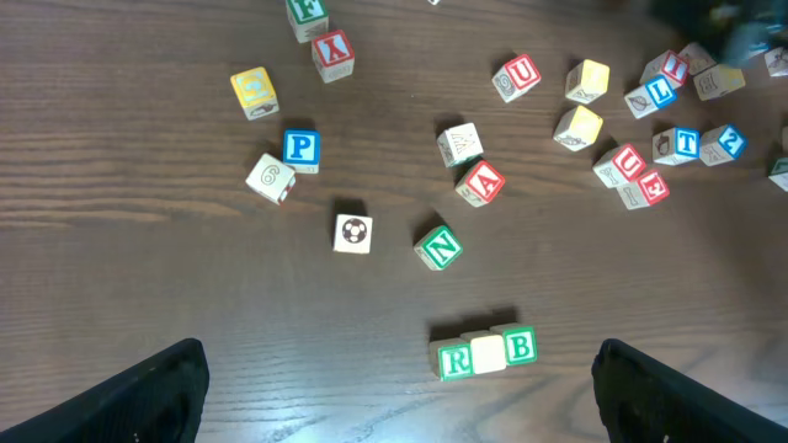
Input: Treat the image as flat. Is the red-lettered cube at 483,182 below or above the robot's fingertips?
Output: above
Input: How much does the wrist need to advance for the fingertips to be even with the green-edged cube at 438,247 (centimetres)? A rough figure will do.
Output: 24
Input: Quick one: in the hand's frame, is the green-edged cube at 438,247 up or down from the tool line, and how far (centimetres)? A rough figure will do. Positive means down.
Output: 10
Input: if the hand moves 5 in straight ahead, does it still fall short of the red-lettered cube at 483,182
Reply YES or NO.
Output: YES
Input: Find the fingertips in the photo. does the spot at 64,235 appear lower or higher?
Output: higher
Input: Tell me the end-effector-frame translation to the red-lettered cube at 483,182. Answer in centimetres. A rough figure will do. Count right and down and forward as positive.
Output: [8, 6, 27]
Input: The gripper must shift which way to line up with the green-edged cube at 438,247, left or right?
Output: right
